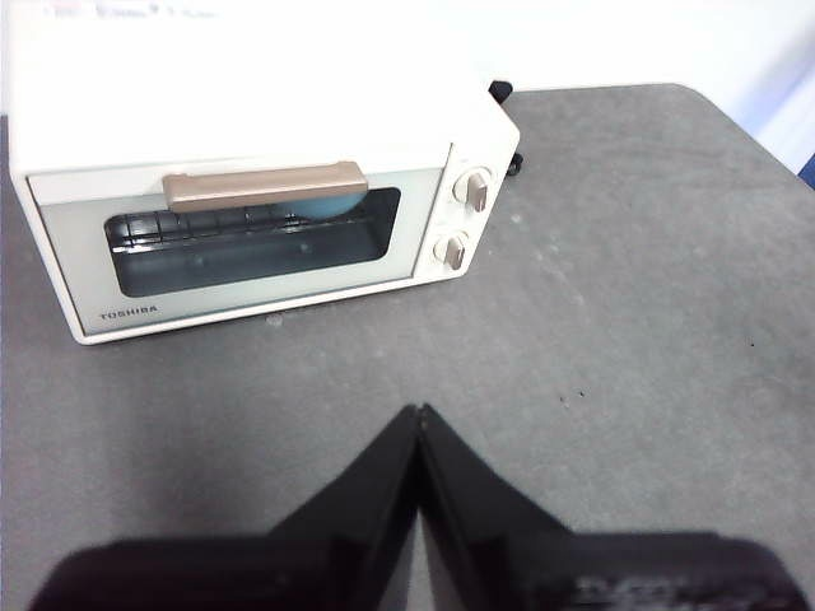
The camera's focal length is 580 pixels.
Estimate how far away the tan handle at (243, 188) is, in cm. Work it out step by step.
True span ≈ 13.2 cm
Edges: (165, 194), (365, 179)
Span in pixels = √((365 − 165)² + (194 − 179)²) = 201 px
Distance = focal length × true span / span in pixels = 580 × 13.2 / 201 = 38.1 cm
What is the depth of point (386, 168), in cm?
44.3
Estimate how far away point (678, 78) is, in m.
1.025
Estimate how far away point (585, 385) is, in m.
0.581
